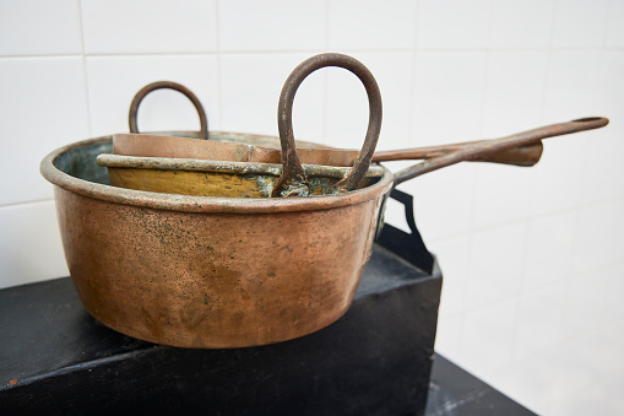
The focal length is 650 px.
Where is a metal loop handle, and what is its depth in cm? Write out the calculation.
Location: (286, 127)
Edges: (300, 195), (347, 55)
Apparent size = √((347 - 300)² + (195 - 55)²) = 148 px
True size ≈ 11.2 cm
Depth = focal length · true size / apparent size = 650 · 11.2 / 148 = 49.2 cm
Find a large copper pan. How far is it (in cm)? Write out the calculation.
Location: (227, 242)
Edges: (70, 271), (600, 124)
Apparent size = √((600 - 70)² + (271 - 124)²) = 550 px
True size ≈ 41.8 cm
Depth = focal length · true size / apparent size = 650 · 41.8 / 550 = 49.4 cm
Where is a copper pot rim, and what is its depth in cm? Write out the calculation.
Location: (202, 200)
Edges: (43, 176), (389, 190)
Apparent size = √((389 - 43)² + (190 - 176)²) = 346 px
True size ≈ 25.1 cm
Depth = focal length · true size / apparent size = 650 · 25.1 / 346 = 47.2 cm
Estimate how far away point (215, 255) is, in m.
0.473
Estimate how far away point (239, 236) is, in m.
0.470
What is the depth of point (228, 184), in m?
0.506
